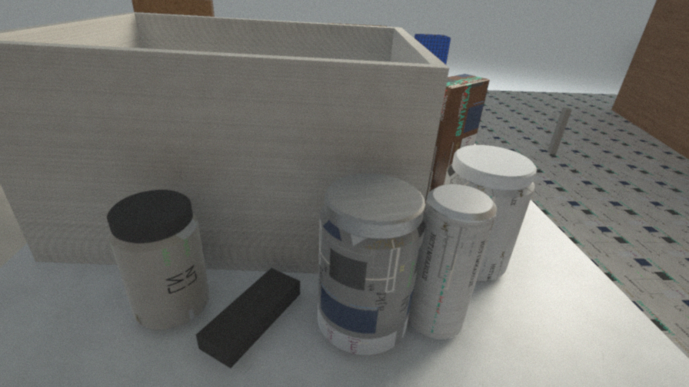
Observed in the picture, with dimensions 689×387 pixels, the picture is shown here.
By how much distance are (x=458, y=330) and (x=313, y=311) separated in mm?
134

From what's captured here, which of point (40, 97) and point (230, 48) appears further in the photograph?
point (230, 48)

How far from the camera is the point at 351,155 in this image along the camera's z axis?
1.100 feet

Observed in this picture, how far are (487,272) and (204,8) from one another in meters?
2.764

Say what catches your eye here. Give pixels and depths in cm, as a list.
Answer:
- jar (368,261): 26.3 cm
- block (247,317): 32.4 cm
- can (450,258): 28.8 cm

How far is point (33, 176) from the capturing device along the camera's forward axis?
34.8 centimetres

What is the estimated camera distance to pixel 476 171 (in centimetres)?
35.1

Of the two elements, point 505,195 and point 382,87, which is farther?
point 505,195

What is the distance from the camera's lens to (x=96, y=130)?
1.067ft

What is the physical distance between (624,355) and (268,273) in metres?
0.332

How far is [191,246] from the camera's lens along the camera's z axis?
30.9cm

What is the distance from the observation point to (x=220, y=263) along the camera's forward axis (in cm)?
39.8

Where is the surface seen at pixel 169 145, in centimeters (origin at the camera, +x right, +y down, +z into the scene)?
(-15.5, -4.3, 33.2)

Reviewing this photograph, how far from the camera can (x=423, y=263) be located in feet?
1.012

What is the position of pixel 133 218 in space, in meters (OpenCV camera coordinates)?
(-0.161, 0.019, 0.286)

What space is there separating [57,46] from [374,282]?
0.996ft

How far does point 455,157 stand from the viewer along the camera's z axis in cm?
37.7
